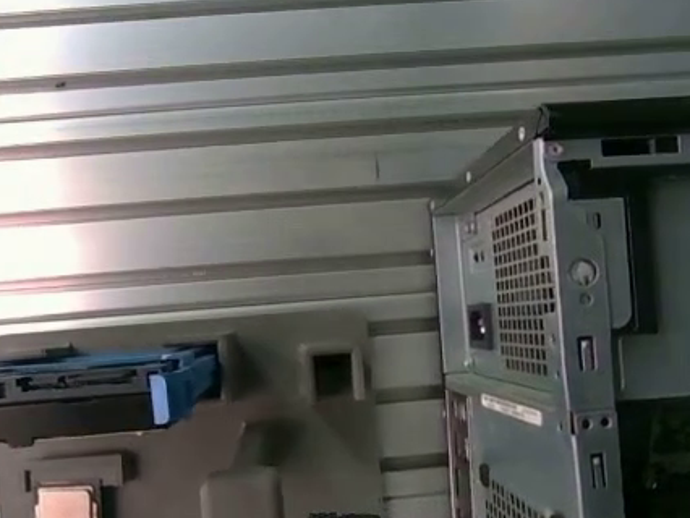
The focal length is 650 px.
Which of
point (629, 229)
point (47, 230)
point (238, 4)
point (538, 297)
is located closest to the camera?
point (629, 229)

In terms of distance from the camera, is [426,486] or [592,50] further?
[592,50]

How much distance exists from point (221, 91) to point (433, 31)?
134 millimetres

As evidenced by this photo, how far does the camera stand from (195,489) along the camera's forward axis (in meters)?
0.35

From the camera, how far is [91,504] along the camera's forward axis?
0.34 meters

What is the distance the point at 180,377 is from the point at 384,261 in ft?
0.63

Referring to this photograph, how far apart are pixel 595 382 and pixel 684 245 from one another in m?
0.06

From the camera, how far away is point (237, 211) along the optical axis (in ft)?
1.25

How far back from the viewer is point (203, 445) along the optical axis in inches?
14.05

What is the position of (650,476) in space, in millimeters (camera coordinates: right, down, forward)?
(172, 123, 366)

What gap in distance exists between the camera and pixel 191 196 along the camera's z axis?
1.243 feet

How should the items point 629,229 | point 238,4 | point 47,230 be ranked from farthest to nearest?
point 238,4 → point 47,230 → point 629,229

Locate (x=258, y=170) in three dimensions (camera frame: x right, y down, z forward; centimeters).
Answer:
(-5.2, -5.2, 38.4)

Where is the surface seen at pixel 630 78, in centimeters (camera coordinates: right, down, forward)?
(17.5, -11.0, 41.2)

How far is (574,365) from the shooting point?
21.3cm

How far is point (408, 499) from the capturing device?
1.220 ft

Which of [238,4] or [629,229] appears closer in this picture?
[629,229]

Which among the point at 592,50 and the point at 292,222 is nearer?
the point at 292,222

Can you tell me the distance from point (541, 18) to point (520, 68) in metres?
0.03

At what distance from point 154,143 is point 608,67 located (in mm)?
280

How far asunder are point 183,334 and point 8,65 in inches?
7.62

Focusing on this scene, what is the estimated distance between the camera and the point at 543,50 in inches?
16.10

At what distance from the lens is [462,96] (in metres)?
0.40
